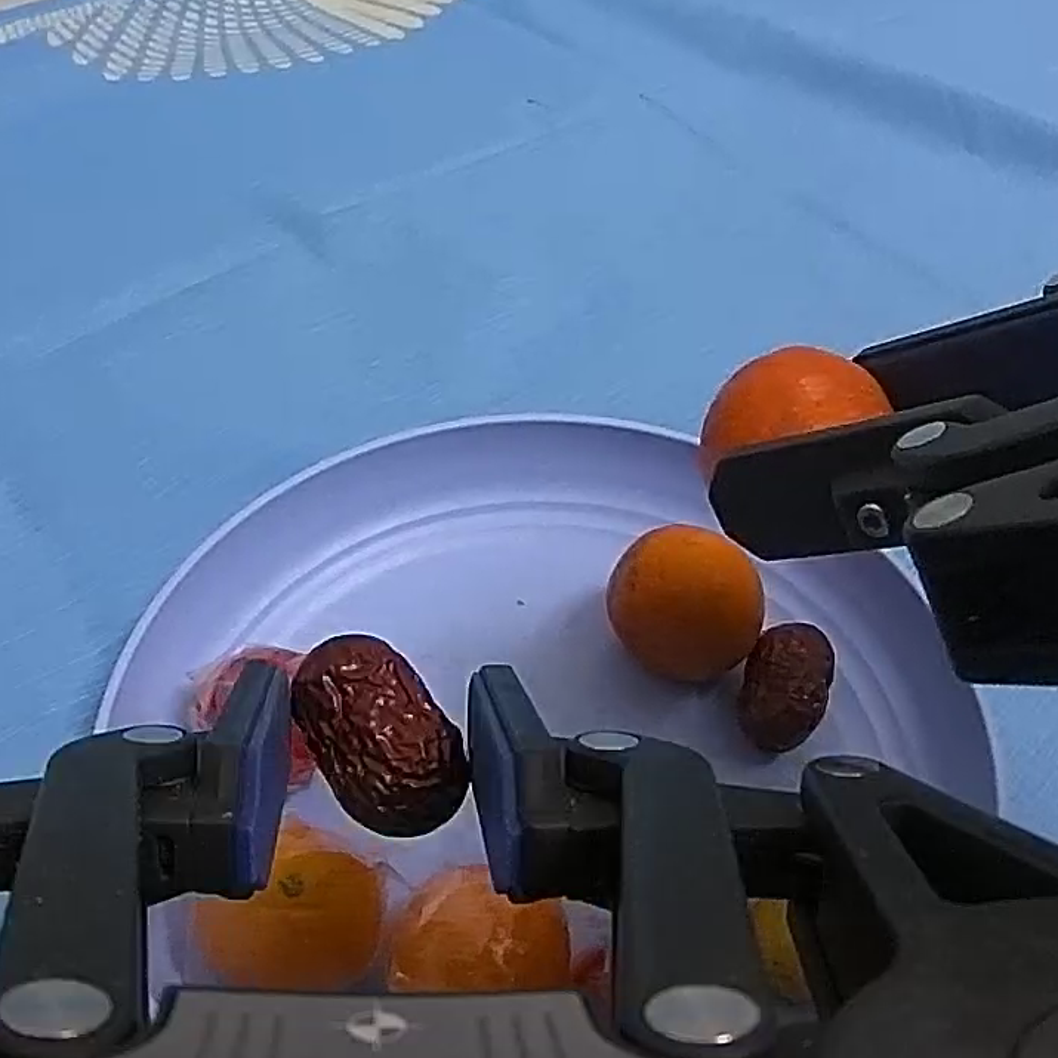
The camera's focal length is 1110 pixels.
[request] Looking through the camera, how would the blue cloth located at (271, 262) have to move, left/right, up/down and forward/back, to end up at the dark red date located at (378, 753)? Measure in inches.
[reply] right: 2 in, down: 4 in, back: 10 in
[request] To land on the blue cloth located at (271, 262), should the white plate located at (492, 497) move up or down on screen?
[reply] up
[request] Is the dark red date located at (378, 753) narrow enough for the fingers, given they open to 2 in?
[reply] yes
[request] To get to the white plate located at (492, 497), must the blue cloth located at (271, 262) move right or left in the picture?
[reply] right
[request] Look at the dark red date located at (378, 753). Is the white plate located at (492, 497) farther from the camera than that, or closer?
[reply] farther
